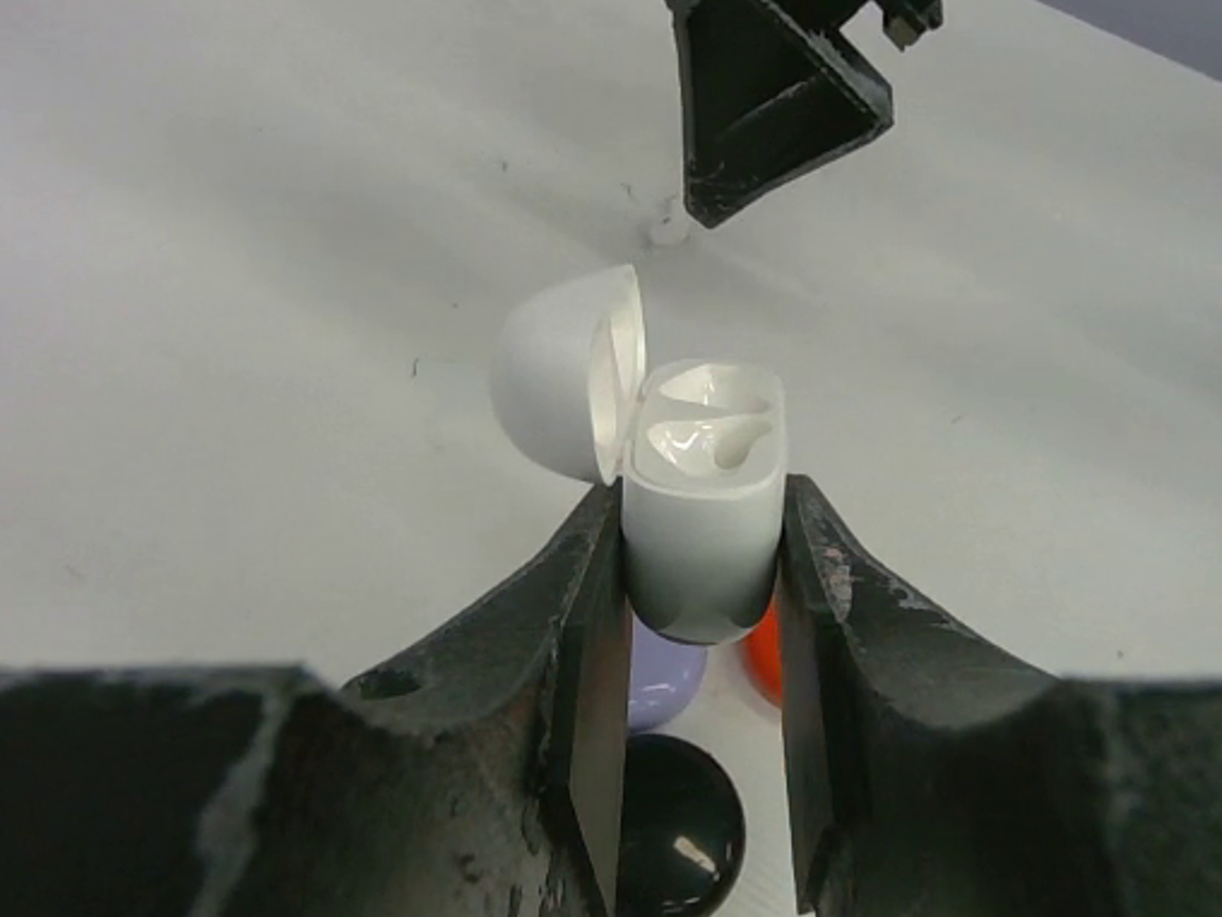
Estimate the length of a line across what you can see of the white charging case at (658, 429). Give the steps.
Physical size ≈ 4.7 cm
Edge pixels: (555, 286), (771, 584)
Apparent size = √((771 − 555)² + (584 − 286)²) = 368 px
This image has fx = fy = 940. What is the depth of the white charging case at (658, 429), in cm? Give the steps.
Depth = focal length × physical size / apparent size = 940 × 4.7 / 368 = 12.0 cm
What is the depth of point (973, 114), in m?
0.52
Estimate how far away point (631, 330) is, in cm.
12.9
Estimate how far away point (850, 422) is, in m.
0.36
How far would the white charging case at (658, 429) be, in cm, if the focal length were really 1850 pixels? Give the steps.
Depth = focal length × physical size / apparent size = 1850 × 4.7 / 368 = 23.6 cm
